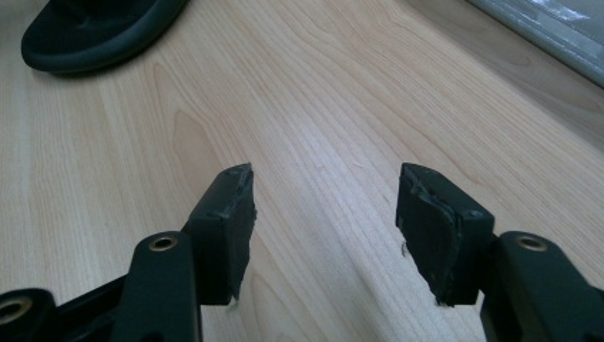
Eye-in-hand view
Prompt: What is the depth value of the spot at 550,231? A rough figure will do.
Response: approximately 0.15 m

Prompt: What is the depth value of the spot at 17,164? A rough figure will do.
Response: approximately 0.21 m

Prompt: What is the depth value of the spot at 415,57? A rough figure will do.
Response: approximately 0.22 m

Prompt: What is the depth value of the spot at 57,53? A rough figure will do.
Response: approximately 0.24 m

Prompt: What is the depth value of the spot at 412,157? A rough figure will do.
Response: approximately 0.18 m

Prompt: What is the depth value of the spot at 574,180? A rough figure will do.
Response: approximately 0.16 m

